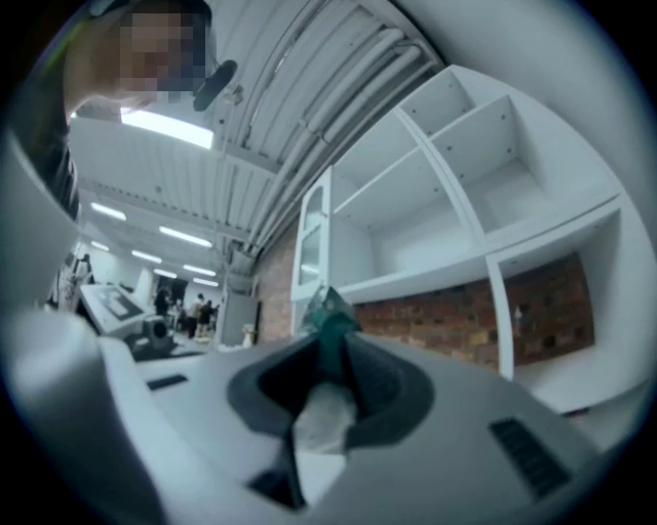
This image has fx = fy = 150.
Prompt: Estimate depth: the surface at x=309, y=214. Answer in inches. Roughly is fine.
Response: ~32 inches

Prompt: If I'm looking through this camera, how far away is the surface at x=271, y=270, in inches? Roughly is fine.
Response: ~94 inches

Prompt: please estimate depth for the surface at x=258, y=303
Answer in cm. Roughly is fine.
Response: ~260 centimetres

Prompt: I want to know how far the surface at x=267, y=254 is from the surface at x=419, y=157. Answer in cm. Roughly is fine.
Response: ~302 centimetres

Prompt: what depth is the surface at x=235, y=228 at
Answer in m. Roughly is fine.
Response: ~3.03 metres

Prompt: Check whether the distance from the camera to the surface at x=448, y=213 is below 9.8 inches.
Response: No

